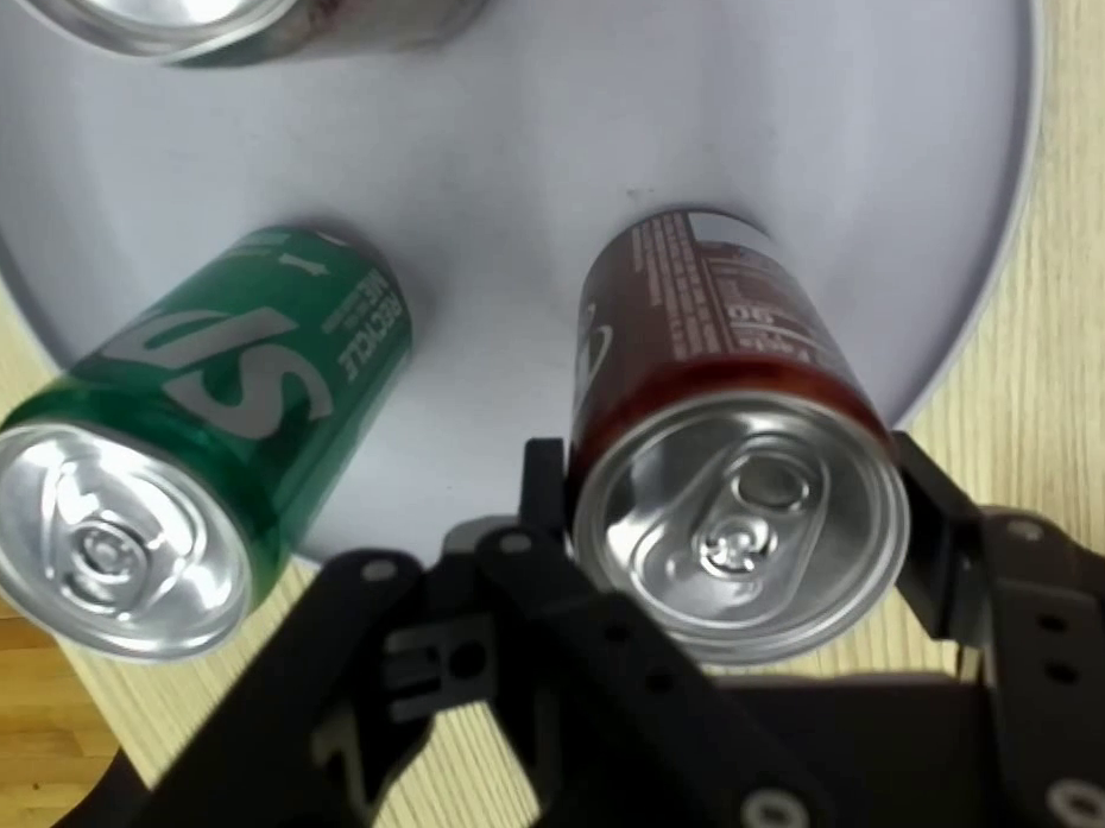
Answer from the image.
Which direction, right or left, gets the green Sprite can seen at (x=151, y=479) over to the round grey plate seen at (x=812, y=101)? Right.
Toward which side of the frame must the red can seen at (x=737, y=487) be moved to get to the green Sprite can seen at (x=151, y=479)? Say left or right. Left.
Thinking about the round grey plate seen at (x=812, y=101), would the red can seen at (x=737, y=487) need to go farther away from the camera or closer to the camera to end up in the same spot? Farther.
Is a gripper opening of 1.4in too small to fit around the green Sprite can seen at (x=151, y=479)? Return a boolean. True
